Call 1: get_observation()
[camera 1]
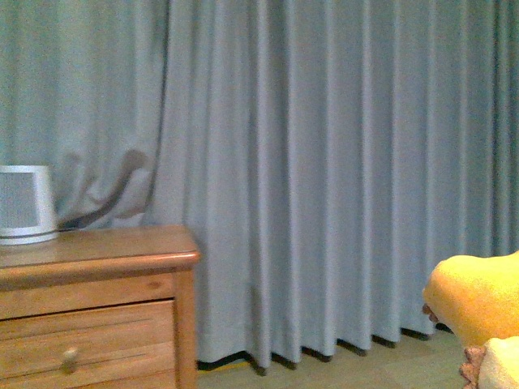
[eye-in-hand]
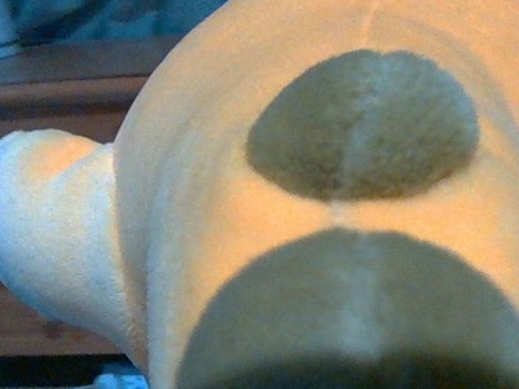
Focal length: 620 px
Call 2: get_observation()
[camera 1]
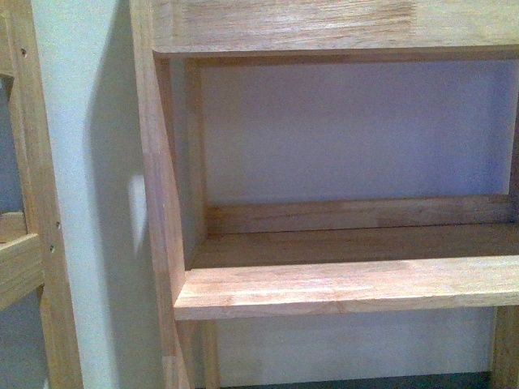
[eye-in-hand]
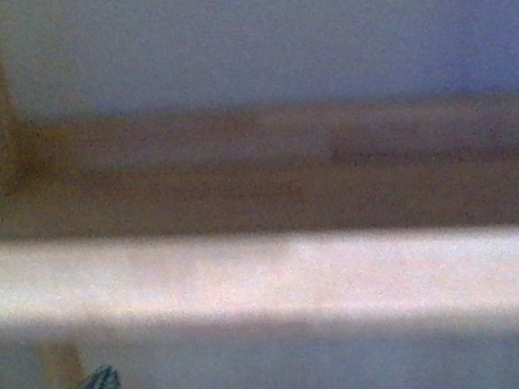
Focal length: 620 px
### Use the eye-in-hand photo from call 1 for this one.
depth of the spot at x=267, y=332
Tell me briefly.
Roughly 6.4 centimetres from the viewpoint.

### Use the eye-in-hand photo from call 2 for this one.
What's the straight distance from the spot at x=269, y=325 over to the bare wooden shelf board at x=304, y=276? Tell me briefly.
My estimate is 5.0 centimetres.

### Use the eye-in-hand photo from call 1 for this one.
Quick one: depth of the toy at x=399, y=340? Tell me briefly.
Estimated at 6.0 centimetres.

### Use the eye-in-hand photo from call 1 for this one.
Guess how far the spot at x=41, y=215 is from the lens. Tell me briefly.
12.6 centimetres from the camera.

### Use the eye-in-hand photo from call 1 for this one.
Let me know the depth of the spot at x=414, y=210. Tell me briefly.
About 6.8 centimetres from the camera.

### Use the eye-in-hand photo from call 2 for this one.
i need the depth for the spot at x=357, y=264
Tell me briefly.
Roughly 40.2 centimetres.

